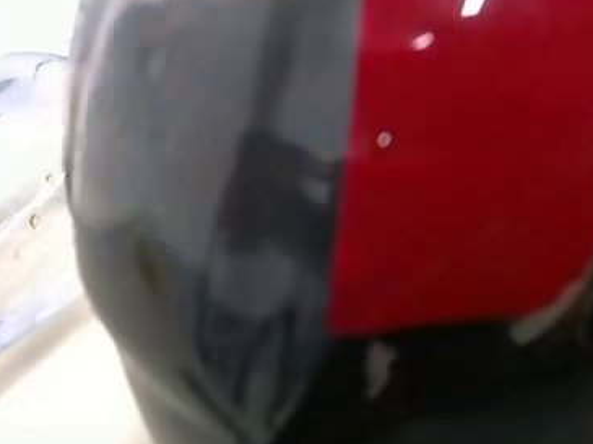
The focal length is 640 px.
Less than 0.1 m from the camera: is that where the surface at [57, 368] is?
Nope
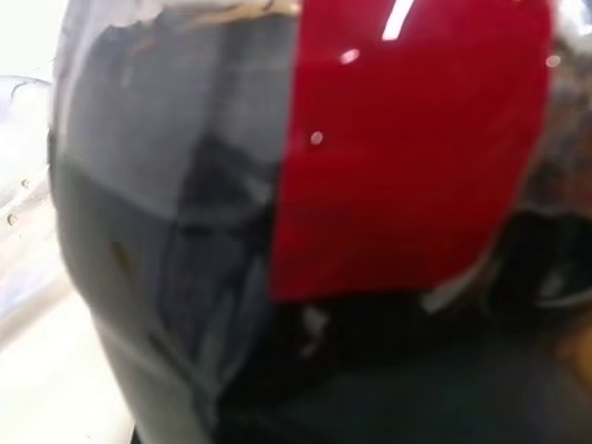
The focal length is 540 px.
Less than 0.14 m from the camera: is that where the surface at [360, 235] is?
Yep
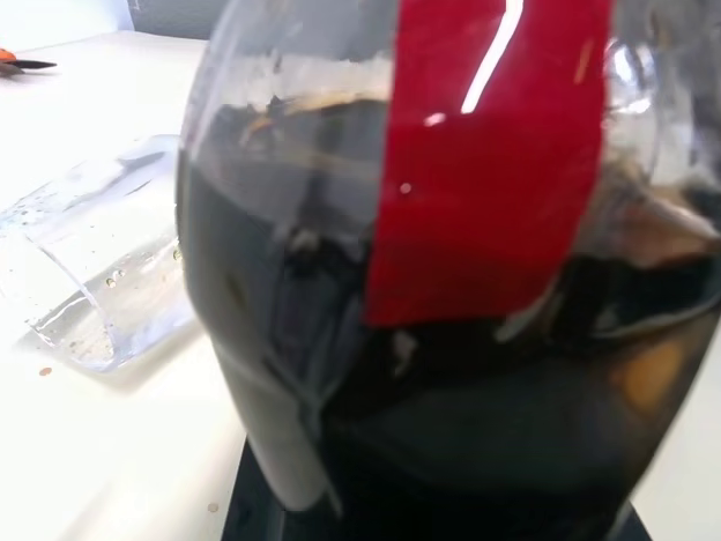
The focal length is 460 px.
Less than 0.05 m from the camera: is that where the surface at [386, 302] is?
Nope
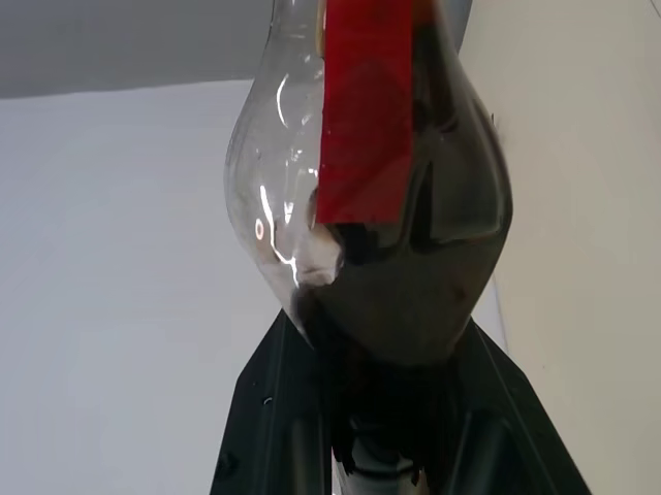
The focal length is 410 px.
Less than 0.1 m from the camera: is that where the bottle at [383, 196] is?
Yep
